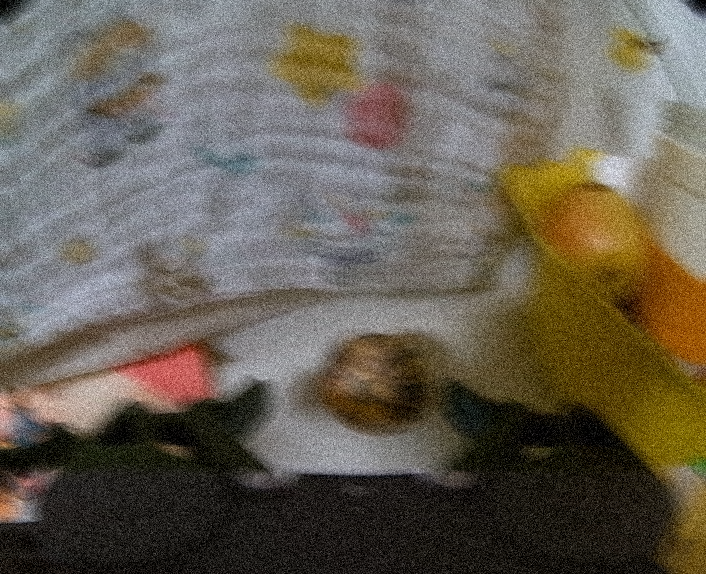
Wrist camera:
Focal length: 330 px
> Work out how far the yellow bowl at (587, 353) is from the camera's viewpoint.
107mm
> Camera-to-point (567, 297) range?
112mm
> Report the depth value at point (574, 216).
118mm
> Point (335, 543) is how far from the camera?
39mm
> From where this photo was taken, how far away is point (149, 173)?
100mm
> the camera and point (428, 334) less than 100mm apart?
no
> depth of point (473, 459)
61mm
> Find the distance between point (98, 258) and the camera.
112mm
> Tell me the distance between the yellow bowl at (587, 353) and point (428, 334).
107mm
